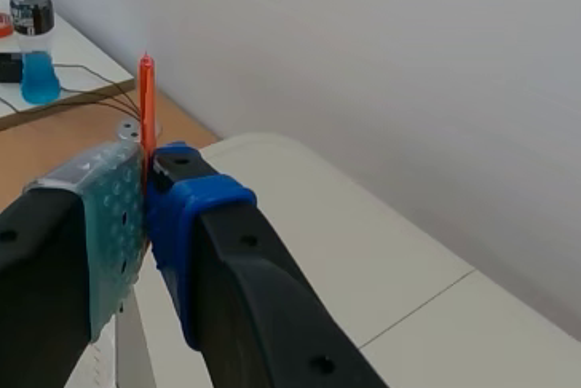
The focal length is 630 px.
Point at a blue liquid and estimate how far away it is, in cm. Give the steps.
Position in the image: (40, 85)
Endpoints: (40, 51), (40, 102)
Apparent size = 102 - 51 = 51 px
Physical size ~ 9.1 cm
Depth = focal length * physical size / apparent size = 630 * 9.1 / 51 = 112.4 cm
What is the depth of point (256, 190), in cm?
63.2
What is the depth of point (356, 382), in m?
0.064
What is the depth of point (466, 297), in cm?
53.2
